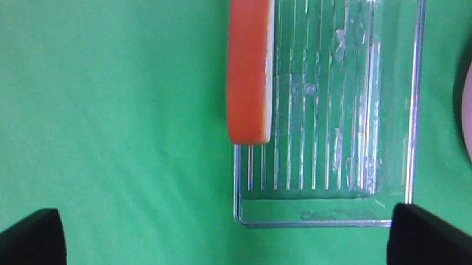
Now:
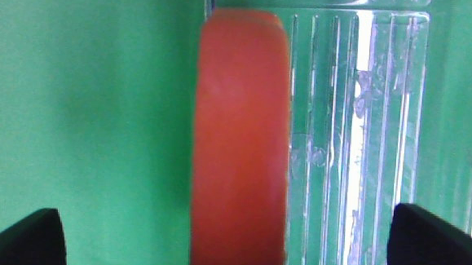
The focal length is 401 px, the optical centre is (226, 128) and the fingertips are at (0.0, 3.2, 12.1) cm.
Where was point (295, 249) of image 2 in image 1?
[296, 155]
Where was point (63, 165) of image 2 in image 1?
[147, 88]
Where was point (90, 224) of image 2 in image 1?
[162, 128]
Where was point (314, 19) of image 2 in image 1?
out of view
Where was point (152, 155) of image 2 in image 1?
[201, 84]
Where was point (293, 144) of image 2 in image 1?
[293, 80]
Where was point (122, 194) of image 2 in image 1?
[183, 109]
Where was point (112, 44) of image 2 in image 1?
[180, 9]
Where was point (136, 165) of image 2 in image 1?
[192, 89]
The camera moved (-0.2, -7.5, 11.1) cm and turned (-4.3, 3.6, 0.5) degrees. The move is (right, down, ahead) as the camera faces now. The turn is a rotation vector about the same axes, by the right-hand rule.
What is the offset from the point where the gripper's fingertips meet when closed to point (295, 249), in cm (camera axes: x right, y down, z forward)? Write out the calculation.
Same point in image 1: (296, 155)
Lens distortion: small
Without the rotation = (296, 155) rotated by (4.3, -3.6, -0.5) degrees = (270, 124)
Shift in y = 124 - 249 = -125 px
Pixels from centre = 124 - 128 = -4 px
Depth = (focal length * move down - pixels from centre * move ahead) / shift = (401 * (-7.5) - (-4) * 11.1) / (-125) = (-3007.5 - (-44.4)) / (-125) = -2963.1 / (-125) = 23.7 cm
Right of the camera = (x - centre x) * depth / focal length = (295 - 226) * 23.7 / 401 = 4.1 cm
Down from the camera = (y - centre y) * depth / focal length = (249 - 128) * 23.7 / 401 = 7.2 cm
Offset = (right, down, depth) - fingertips = (4.1, 7.2, 23.7) - (0.0, 3.2, 12.1) = (4.1, 4.0, 11.6) cm
Would the fingertips close on that exact spot? no
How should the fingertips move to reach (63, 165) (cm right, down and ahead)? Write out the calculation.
Same point in image 1: (147, 88)
Lens distortion: small
Without the rotation = (147, 88) rotated by (4.3, -3.6, -0.5) degrees = (119, 57)
Shift in y = 57 - 165 = -108 px
Pixels from centre = 57 - 128 = -71 px
Depth = (focal length * move down - pixels from centre * move ahead) / shift = (401 * (-7.5) - (-71) * 11.1) / (-108) = (-3007.5 - (-788.1)) / (-108) = -2219.4 / (-108) = 20.6 cm
Right of the camera = (x - centre x) * depth / focal length = (63 - 226) * 20.6 / 401 = -8.4 cm
Down from the camera = (y - centre y) * depth / focal length = (165 - 128) * 20.6 / 401 = 1.9 cm
Offset = (right, down, depth) - fingertips = (-8.4, 1.9, 20.6) - (0.0, 3.2, 12.1) = (-8.4, -1.3, 8.5) cm
Would the fingertips close on that exact spot? no
